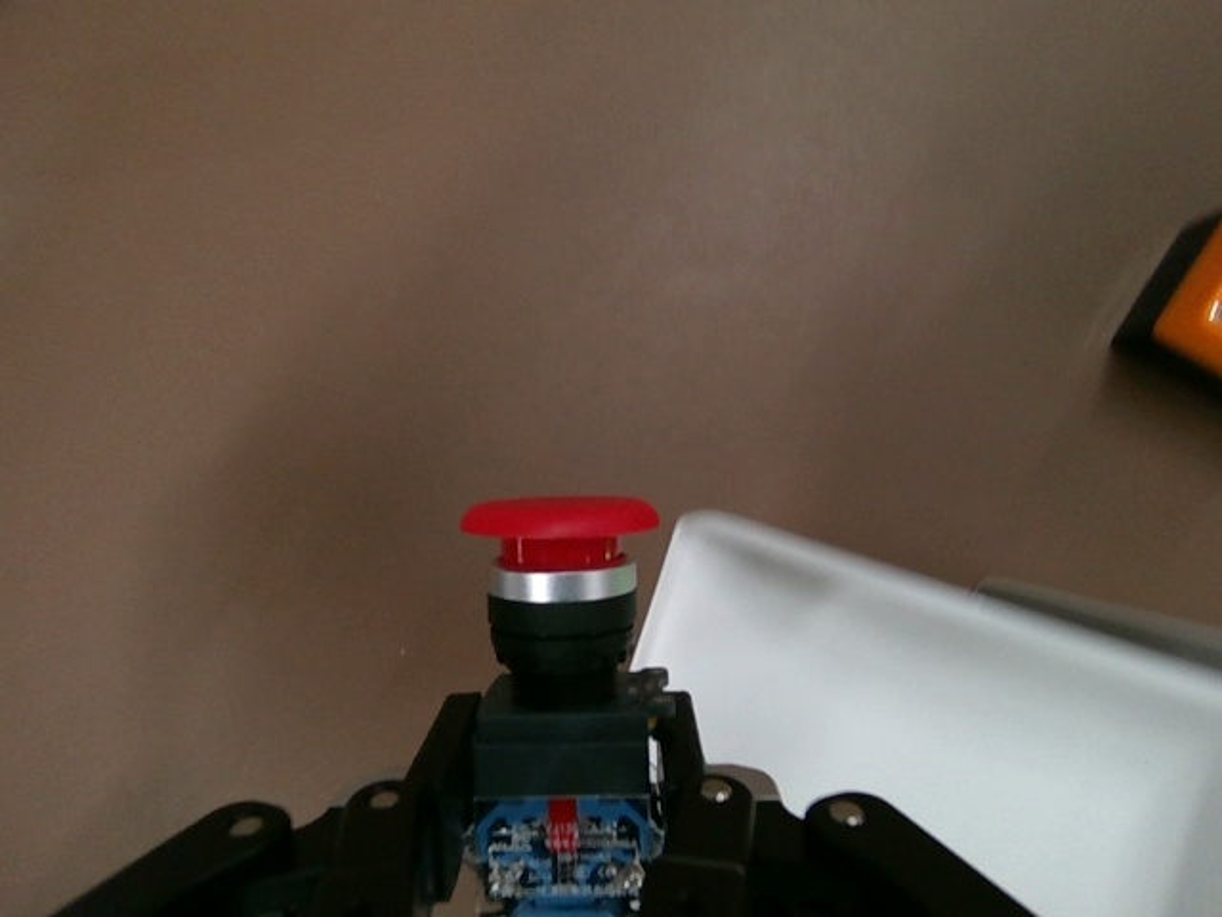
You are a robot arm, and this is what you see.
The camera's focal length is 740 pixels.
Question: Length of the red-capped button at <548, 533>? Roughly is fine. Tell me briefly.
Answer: The actual length of the red-capped button at <548, 533> is close to 0.03 m.

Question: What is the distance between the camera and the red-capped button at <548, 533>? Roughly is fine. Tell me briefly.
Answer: The z-distance from the camera to the red-capped button at <548, 533> is 0.14 m.

